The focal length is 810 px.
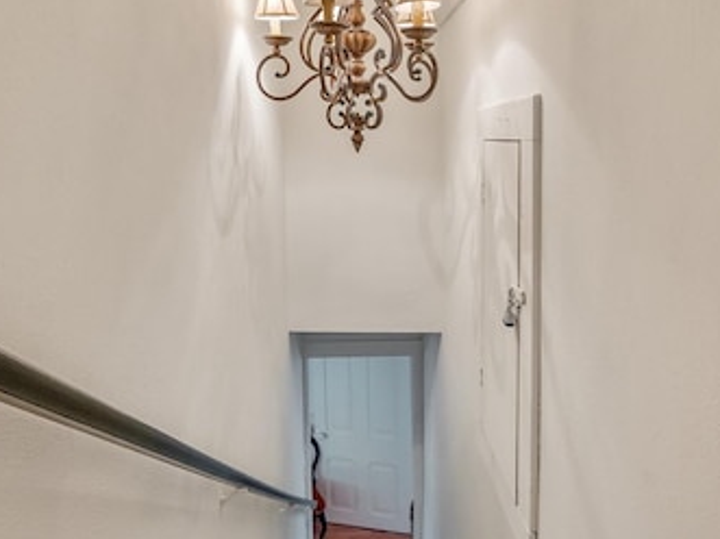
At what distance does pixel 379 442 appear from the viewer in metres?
6.89

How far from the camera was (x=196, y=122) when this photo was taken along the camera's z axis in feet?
7.57

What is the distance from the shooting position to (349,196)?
434 cm

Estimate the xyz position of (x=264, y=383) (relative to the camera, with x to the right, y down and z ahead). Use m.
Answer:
(-0.41, 0.49, 3.43)

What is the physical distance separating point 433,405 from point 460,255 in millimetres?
1331

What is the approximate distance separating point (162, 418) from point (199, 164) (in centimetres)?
80

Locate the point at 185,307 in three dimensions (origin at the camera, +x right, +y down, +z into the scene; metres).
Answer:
(-0.45, 0.10, 2.09)

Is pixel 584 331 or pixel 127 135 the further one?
pixel 584 331

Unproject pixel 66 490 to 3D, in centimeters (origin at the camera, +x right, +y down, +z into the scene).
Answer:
(-45, 34, 123)

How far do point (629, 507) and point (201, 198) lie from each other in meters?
1.40

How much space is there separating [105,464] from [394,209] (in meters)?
3.09

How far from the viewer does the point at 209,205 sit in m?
2.44

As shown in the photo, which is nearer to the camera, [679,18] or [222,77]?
[679,18]

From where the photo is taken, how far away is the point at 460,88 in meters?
3.70

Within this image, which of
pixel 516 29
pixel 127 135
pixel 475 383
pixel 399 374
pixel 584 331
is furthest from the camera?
pixel 399 374

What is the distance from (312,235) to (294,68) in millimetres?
875

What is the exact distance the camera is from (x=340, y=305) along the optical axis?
4.39 meters

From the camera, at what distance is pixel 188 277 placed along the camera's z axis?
213 centimetres

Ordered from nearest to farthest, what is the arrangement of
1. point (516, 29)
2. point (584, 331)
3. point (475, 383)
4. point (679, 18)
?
point (679, 18) → point (584, 331) → point (516, 29) → point (475, 383)

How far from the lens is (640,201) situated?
1.57m

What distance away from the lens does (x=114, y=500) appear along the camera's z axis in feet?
4.76

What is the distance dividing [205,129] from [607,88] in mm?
1203
